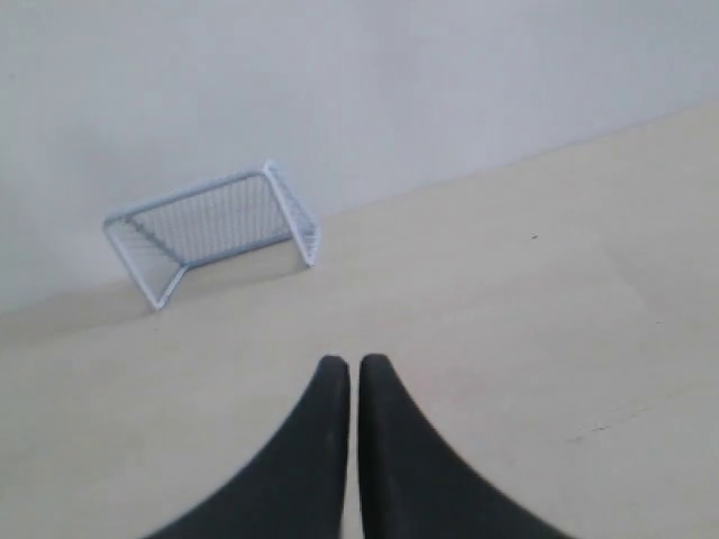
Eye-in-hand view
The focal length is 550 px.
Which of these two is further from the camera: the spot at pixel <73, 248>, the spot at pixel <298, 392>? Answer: The spot at pixel <73, 248>
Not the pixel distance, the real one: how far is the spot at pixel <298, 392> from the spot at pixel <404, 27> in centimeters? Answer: 39.3 centimetres
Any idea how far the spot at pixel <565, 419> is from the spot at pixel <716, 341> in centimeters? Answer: 11.0 centimetres
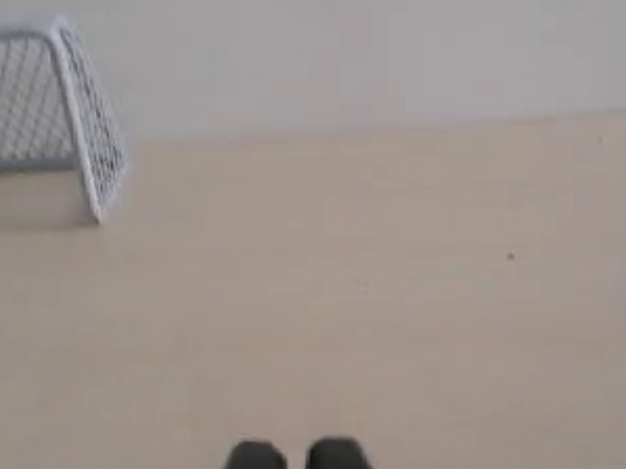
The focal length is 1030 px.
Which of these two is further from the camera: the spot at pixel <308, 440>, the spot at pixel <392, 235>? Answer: The spot at pixel <392, 235>
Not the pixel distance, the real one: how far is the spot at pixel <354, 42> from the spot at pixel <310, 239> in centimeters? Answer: 16.0 centimetres
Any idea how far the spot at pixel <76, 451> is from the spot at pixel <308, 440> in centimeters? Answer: 9.8 centimetres
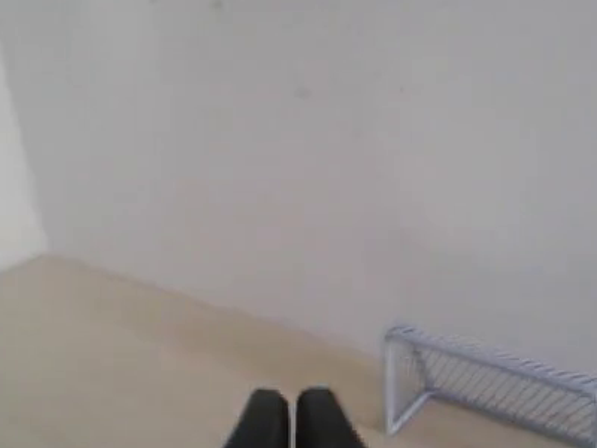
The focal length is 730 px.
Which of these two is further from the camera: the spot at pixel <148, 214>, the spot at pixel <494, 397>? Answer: The spot at pixel <148, 214>
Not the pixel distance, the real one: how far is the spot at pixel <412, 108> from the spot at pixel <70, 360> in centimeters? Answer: 51.9 centimetres
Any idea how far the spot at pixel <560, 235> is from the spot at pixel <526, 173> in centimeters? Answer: 6.5 centimetres
